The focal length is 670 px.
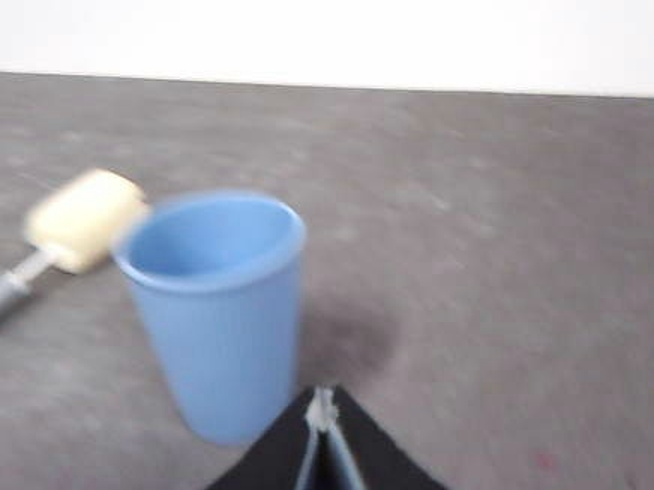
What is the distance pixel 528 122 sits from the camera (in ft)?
2.16

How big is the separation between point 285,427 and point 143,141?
611mm

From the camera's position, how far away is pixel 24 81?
88.0 centimetres

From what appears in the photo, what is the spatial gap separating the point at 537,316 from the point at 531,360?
40 millimetres

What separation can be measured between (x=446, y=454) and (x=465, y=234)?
206 millimetres

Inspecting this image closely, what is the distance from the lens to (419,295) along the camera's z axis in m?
0.43

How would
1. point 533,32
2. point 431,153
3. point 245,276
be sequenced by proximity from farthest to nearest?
point 533,32 > point 431,153 > point 245,276

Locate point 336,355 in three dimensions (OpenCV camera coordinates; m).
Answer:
(0.006, 0.064, 0.384)

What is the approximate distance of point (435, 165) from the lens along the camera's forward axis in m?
0.59

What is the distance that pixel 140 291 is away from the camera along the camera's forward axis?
10.80 inches

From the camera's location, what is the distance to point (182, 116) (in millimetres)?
735

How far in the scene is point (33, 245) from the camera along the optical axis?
51.6cm

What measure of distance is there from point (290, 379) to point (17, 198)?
37.0 centimetres

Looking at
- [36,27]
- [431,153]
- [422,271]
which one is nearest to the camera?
[422,271]

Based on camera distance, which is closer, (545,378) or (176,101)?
(545,378)

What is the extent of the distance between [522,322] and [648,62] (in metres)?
0.41

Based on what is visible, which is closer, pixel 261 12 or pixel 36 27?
pixel 261 12

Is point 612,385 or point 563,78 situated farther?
point 563,78

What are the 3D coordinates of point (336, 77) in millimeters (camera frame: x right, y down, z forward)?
(11, -192, 781)

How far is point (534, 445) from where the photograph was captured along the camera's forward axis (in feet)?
1.05

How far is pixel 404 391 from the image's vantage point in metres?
0.36

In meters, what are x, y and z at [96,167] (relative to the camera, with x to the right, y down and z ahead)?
(-0.214, -0.072, 0.632)

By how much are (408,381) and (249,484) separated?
0.926 ft
